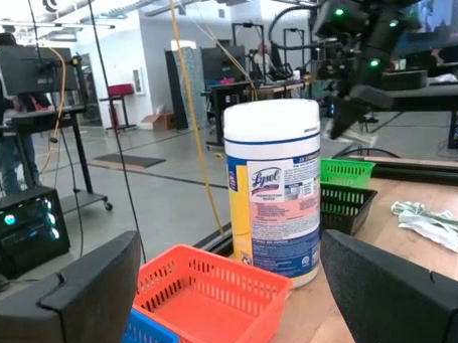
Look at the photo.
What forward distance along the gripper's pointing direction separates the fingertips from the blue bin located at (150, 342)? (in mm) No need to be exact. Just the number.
112
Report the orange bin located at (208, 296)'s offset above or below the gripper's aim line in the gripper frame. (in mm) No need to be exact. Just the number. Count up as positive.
-198
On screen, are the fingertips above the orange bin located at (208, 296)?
yes
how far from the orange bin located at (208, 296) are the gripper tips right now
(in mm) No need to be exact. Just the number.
295
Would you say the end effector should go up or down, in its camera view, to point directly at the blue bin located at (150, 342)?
down
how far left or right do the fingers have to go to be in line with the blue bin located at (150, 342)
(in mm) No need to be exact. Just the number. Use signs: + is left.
51
